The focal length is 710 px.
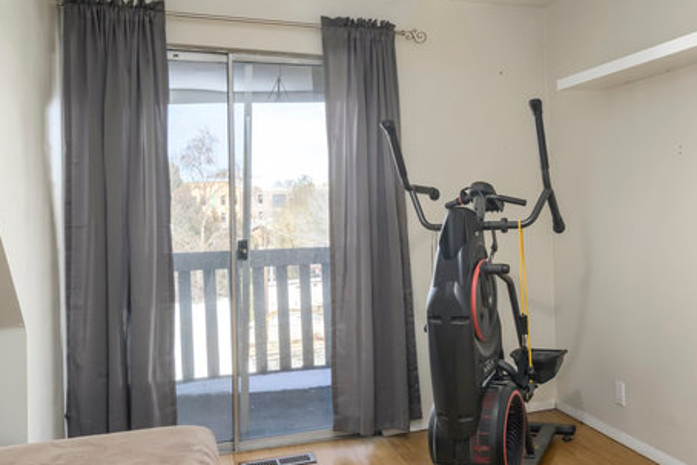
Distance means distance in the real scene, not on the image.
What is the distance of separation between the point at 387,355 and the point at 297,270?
0.69 metres

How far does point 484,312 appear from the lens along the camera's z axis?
10.4 ft

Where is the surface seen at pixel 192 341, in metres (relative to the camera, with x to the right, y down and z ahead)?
(-0.78, 0.55, 3.91)

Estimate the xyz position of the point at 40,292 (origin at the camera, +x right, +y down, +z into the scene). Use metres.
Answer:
(-1.22, 0.23, 3.12)

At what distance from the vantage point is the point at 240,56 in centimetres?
392

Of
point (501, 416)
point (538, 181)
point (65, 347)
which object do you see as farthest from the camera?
point (538, 181)

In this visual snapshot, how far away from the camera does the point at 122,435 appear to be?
271 cm

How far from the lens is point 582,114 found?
392 cm

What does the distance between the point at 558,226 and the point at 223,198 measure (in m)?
1.78

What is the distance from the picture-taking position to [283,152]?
157 inches

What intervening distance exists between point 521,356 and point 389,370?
0.82 m

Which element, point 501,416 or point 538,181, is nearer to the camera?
point 501,416

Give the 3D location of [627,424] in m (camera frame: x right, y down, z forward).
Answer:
(1.47, 1.00, 3.64)

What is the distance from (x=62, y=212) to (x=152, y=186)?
1.36ft

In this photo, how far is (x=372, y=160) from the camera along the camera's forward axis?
12.9 ft

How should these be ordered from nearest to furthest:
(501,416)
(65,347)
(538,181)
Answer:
(501,416)
(65,347)
(538,181)

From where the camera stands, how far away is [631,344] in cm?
357

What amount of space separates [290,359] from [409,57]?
6.06ft

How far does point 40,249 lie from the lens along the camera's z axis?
3.14 meters

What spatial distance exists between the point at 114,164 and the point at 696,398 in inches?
117

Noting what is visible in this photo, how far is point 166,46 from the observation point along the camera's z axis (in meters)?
3.75

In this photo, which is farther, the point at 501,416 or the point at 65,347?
the point at 65,347
